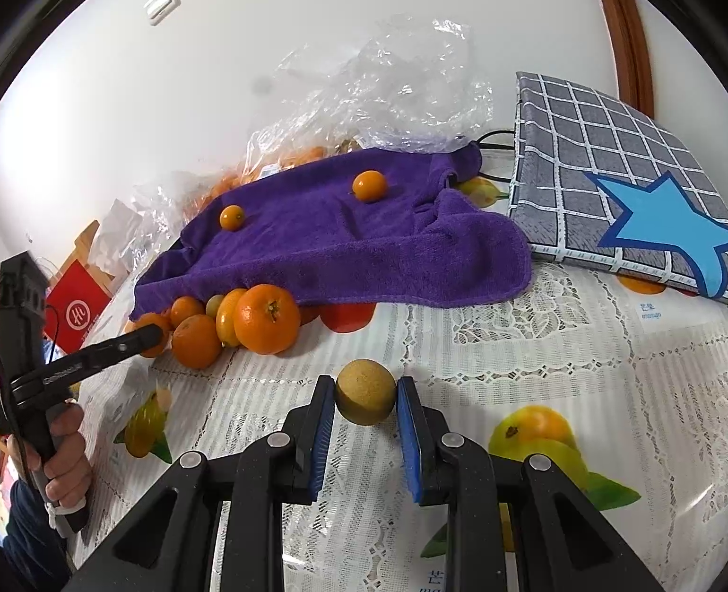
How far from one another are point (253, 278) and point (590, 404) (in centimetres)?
21.5

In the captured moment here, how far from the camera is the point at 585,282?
0.138 meters

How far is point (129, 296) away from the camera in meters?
0.355

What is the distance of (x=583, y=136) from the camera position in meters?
0.202

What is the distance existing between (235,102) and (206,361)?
0.519 m

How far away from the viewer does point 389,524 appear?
0.289ft

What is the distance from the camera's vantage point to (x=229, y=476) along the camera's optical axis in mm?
61

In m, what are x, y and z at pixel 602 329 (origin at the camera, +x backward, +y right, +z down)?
(-0.116, 0.126, 0.016)

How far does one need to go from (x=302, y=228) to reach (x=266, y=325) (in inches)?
5.86

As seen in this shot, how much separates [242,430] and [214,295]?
0.119 metres

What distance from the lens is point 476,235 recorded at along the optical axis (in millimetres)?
145

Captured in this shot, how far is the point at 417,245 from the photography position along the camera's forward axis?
0.153 meters

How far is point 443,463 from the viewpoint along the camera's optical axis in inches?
2.70

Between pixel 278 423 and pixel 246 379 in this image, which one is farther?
pixel 246 379

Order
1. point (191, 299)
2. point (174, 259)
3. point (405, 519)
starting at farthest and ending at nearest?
point (174, 259)
point (191, 299)
point (405, 519)

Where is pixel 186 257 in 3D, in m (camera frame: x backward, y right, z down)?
(-0.315, -0.223, -0.050)

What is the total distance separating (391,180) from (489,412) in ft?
0.841

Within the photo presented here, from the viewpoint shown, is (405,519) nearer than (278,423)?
Yes

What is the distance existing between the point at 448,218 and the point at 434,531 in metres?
0.149

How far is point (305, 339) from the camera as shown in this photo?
0.179 m

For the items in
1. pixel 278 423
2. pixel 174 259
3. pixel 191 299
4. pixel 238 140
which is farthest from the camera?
pixel 238 140

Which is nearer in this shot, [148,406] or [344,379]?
[344,379]

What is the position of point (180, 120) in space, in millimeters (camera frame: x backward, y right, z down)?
(-464, -403, -394)
